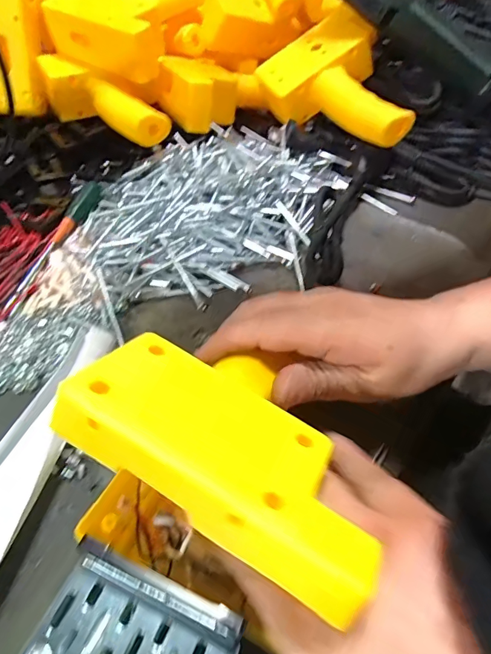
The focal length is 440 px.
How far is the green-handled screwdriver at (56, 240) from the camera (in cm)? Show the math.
Edges: (99, 184), (0, 317)
Physical size across the line of sight ~ 13.8 cm
Apparent size = sqrt((99 - 0)**2 + (317 - 184)**2) = 166 px
Depth = focal length * physical size / apparent size = 440 * 13.8 / 166 = 36.6 cm
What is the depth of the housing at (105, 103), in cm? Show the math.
Edges: (36, 63), (172, 126)
Physical size across the line of sight ~ 14.3 cm
Apparent size = sqrt((172 - 36)**2 + (126 - 63)**2) = 150 px
Depth = focal length * physical size / apparent size = 440 * 14.3 / 150 = 41.9 cm
